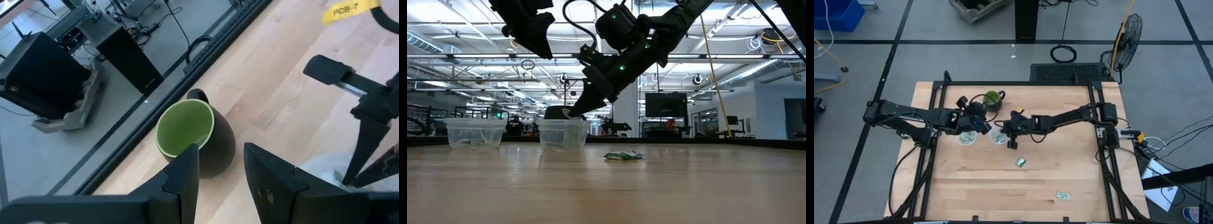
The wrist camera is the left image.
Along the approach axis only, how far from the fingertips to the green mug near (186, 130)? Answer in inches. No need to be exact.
7 in

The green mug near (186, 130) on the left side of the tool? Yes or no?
yes

